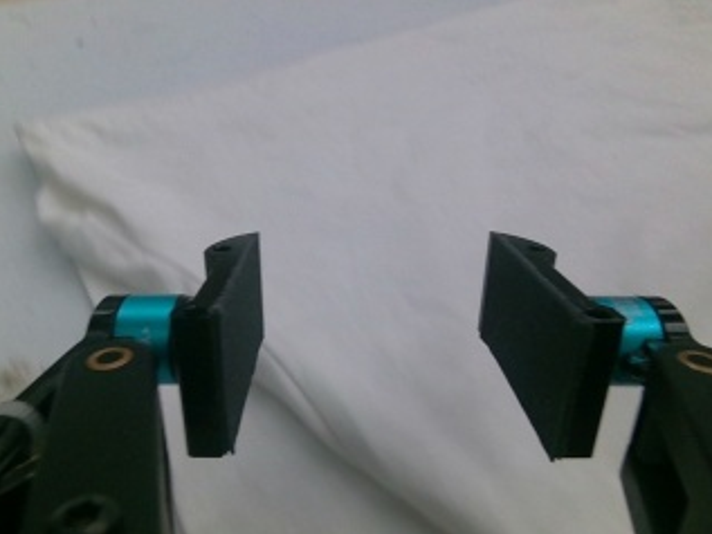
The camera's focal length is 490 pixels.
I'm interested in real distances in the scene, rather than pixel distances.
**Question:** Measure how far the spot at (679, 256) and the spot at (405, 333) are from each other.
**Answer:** around 139 millimetres

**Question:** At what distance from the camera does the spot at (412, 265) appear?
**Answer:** around 211 millimetres

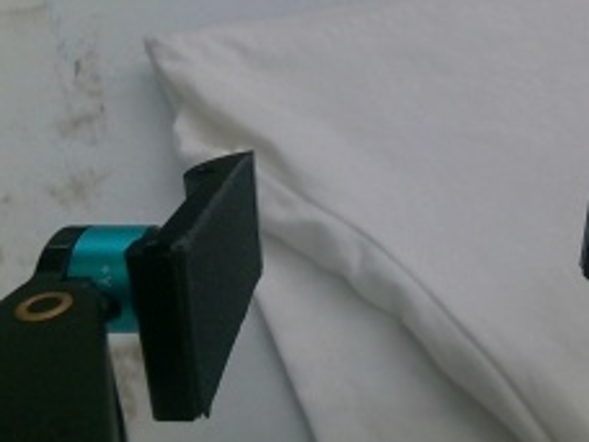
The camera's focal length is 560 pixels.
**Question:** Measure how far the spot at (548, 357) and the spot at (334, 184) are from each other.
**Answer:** around 90 millimetres

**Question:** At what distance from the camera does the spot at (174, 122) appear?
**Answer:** around 224 millimetres

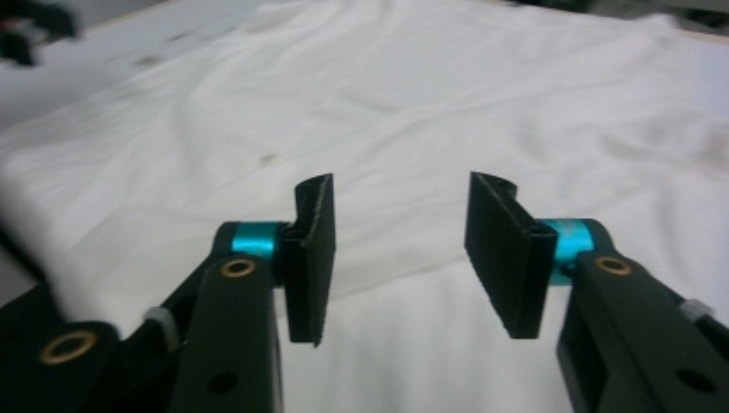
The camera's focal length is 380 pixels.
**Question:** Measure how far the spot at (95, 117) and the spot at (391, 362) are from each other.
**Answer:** around 346 millimetres

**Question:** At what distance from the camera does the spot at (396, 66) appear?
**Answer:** around 367 millimetres

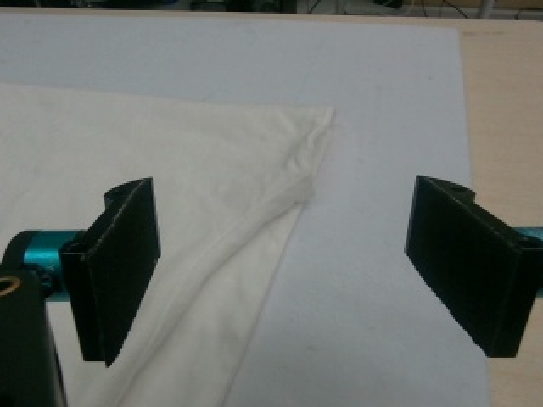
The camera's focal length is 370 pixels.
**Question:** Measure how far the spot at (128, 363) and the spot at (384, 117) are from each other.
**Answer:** around 230 millimetres

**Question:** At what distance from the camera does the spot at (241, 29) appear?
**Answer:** around 405 millimetres

